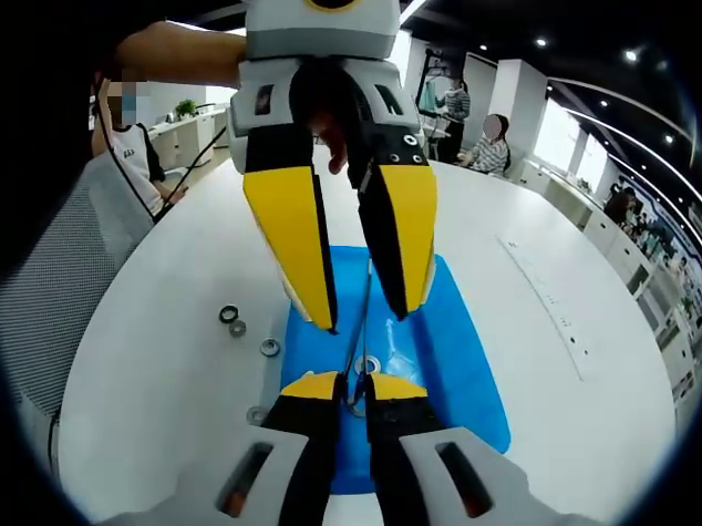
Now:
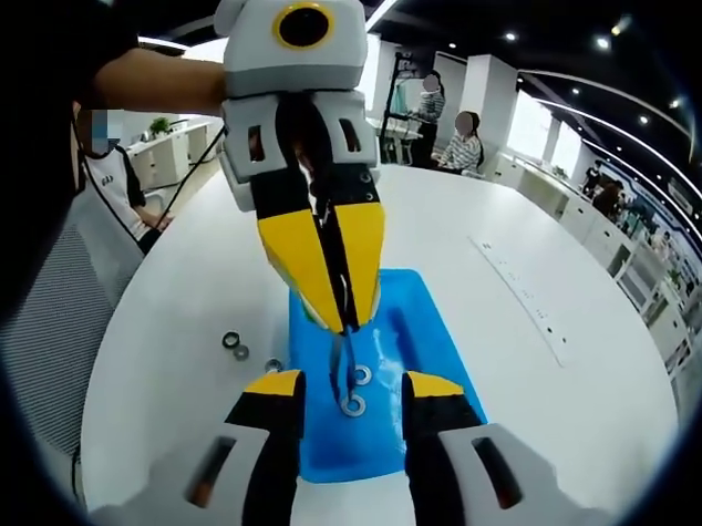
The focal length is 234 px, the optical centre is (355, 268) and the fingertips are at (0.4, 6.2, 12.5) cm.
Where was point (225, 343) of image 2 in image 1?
[222, 317]
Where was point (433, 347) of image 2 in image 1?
[454, 341]
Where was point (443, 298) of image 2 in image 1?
[470, 291]
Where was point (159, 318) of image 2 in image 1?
[160, 287]
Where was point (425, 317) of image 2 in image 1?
[448, 308]
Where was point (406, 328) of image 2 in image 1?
[424, 318]
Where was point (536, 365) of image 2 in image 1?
[557, 375]
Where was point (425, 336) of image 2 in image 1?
[446, 329]
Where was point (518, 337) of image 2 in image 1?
[542, 342]
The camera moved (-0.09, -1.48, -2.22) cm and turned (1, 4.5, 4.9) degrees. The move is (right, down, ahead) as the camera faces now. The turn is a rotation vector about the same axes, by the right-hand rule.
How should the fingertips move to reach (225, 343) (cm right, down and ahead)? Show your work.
Match in image 1: (222, 317)
Lens distortion: too large to triangulate
Estimated depth ≈ 19.2 cm
Right of the camera ≈ -12.5 cm
Down from the camera ≈ 7.2 cm
Offset = (right, down, depth) - fingertips = (-12.5, 7.2, 19.2) - (0.4, 6.2, 12.5) = (-12.9, 1.0, 6.7) cm
Between the fingers? no
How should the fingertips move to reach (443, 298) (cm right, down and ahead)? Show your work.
Match in image 1: (470, 291)
Lens distortion: too large to triangulate
Estimated depth ≈ 27.7 cm
Right of the camera ≈ 11.0 cm
Down from the camera ≈ 3.7 cm
Offset = (right, down, depth) - fingertips = (11.0, 3.7, 27.7) - (0.4, 6.2, 12.5) = (10.6, -2.5, 15.2) cm
Between the fingers? no
